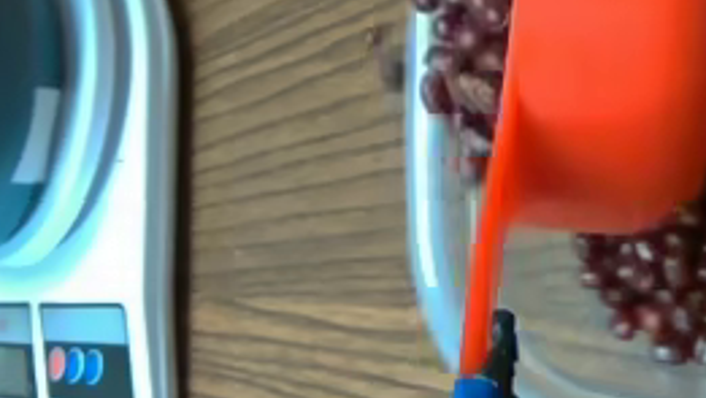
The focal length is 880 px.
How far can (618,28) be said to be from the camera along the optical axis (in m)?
0.10

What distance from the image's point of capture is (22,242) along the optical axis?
35.7 cm

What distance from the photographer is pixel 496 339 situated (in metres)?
0.09

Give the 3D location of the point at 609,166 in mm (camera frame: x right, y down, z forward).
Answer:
(33, -4, 110)

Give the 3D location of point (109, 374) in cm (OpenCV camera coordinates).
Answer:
(-8.7, 6.4, 34.5)

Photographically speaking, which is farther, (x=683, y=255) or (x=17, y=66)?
(x=17, y=66)

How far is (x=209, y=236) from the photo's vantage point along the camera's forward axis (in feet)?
1.11

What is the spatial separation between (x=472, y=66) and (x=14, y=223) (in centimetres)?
24.2

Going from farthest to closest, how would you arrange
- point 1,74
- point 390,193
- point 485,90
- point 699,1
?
1. point 1,74
2. point 390,193
3. point 485,90
4. point 699,1

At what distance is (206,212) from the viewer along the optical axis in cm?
34.0

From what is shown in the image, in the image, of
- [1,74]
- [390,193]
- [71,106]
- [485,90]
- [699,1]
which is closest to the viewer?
[699,1]

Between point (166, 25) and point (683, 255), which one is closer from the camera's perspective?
point (683, 255)

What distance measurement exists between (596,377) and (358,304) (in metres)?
0.09

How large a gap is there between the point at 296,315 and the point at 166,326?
0.06 m

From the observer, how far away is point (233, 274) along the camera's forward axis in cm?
32.7

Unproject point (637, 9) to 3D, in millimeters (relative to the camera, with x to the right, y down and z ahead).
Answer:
(35, -23, 104)

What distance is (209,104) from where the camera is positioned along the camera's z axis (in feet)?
1.13

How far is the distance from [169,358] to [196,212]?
54 millimetres

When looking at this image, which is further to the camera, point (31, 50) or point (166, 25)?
point (166, 25)

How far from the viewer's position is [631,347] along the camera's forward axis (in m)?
0.21

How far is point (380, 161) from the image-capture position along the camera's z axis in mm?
277

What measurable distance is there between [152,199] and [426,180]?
7.58 inches

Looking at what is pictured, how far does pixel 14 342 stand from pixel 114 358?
0.08 meters
